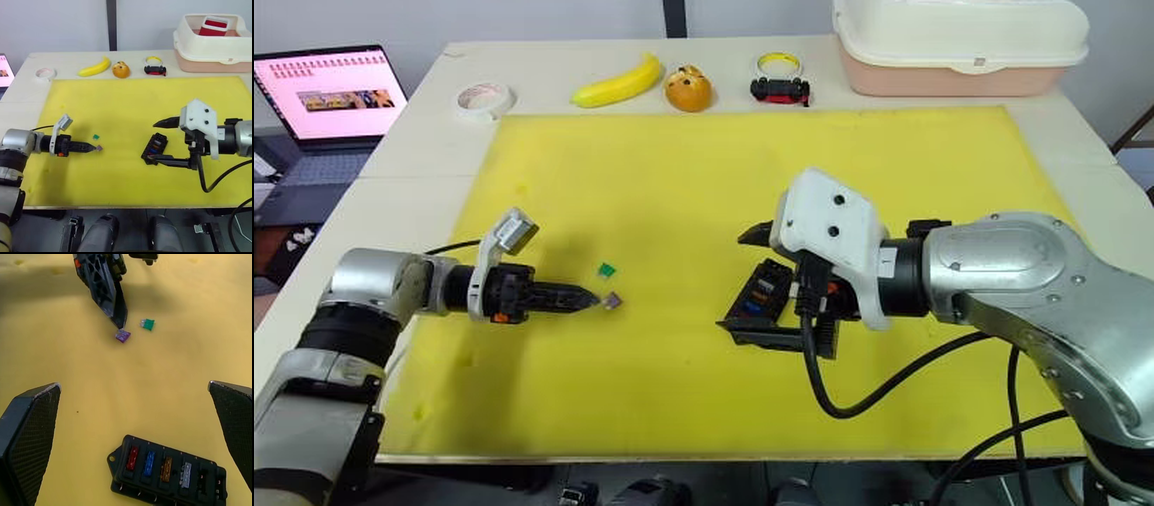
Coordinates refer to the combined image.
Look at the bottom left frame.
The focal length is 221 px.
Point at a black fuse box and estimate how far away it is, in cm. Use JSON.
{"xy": [167, 471], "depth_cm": 17.9}
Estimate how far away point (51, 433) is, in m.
0.091
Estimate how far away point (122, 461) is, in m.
0.185
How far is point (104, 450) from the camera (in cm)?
21.2
